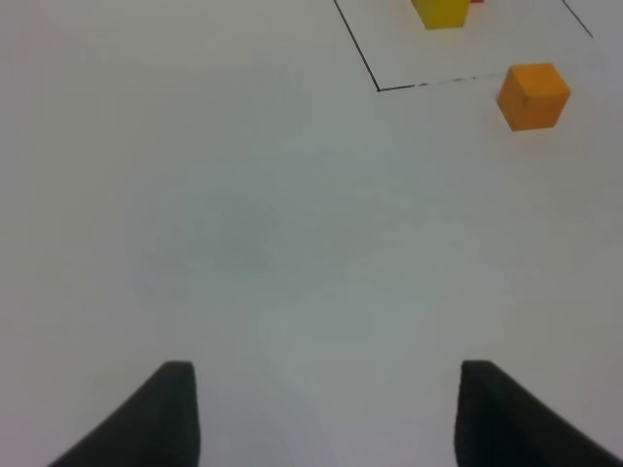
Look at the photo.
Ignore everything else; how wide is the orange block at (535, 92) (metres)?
0.061 metres.
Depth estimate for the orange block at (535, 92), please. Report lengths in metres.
0.500 metres.
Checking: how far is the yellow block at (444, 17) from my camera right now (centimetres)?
60.8 centimetres.
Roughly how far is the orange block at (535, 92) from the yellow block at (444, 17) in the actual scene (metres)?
0.159 metres.
